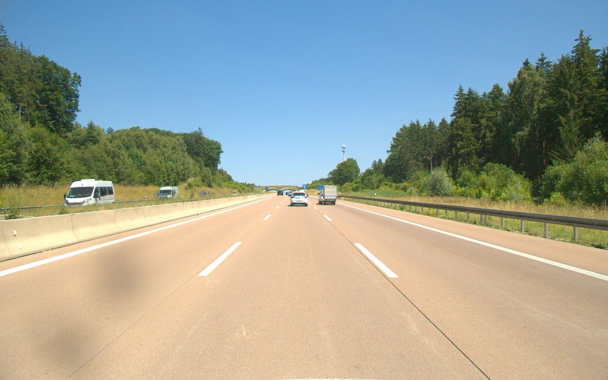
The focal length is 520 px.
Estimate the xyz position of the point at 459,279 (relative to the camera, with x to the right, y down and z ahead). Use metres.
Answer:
(2.69, 1.48, 8.94)

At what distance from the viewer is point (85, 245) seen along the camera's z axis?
557 inches

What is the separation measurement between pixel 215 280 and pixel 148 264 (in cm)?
253

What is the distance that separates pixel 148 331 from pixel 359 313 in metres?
2.56

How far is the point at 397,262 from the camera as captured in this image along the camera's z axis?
36.6ft

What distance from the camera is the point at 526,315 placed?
637 centimetres

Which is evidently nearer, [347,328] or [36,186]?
[347,328]

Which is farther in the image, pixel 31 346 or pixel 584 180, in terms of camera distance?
pixel 584 180

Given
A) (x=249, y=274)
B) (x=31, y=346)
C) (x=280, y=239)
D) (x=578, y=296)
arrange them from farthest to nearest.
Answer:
(x=280, y=239) → (x=249, y=274) → (x=578, y=296) → (x=31, y=346)

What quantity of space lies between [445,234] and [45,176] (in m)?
70.0

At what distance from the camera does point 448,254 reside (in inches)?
496

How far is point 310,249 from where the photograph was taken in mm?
13561

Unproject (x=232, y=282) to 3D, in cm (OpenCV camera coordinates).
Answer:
(-120, 148, 864)

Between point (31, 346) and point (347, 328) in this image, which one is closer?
point (31, 346)

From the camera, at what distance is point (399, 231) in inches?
771

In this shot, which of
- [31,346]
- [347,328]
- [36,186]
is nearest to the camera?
[31,346]

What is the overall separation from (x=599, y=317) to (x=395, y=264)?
15.8 ft

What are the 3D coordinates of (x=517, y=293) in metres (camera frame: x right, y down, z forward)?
(3.21, 1.49, 7.73)

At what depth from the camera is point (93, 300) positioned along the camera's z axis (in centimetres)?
721

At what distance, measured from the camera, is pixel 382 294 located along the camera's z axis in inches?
303

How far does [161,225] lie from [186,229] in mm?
2533

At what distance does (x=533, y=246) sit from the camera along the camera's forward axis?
14.5m

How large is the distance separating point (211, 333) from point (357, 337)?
155 cm
